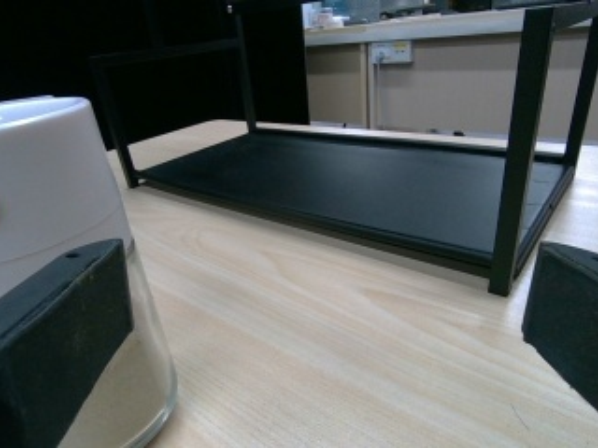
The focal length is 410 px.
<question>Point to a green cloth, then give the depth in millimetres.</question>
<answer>This photo doesn't show any green cloth.</answer>
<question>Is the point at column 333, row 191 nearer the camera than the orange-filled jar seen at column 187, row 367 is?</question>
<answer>There isn't an orange-filled jar in this view.</answer>
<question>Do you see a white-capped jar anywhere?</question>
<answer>Yes.</answer>
